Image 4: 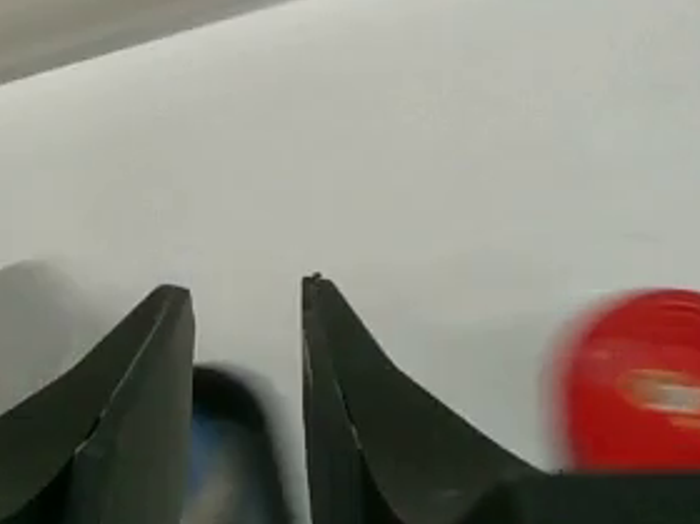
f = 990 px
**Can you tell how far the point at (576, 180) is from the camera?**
48.0 cm

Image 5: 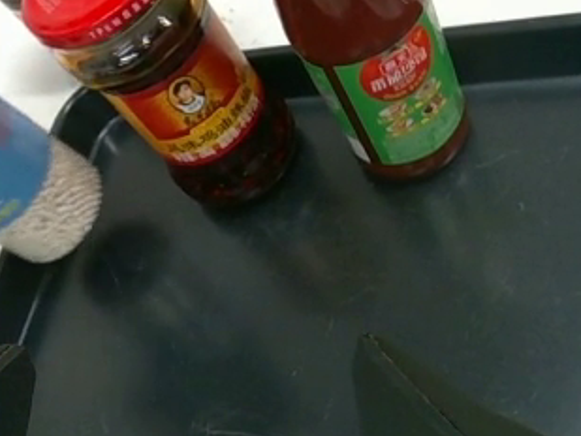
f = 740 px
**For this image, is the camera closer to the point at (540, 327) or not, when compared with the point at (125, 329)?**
yes

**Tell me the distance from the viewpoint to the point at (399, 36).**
26.5 cm

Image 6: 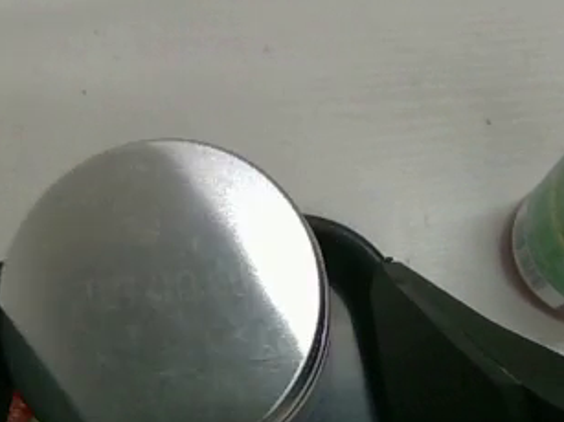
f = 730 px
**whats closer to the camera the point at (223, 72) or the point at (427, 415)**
the point at (427, 415)

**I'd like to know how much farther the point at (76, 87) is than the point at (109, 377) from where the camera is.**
18.3 cm

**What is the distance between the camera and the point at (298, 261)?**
12.3 cm

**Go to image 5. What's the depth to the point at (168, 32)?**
26.9 cm

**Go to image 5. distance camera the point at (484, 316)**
29.1 cm

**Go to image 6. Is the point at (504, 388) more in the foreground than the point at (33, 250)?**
yes

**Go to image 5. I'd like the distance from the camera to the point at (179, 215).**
37.9 cm

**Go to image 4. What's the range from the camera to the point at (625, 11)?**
53.2 cm

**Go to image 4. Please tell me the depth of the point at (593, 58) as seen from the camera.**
51.8 cm

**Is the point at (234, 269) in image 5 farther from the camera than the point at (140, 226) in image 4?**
no

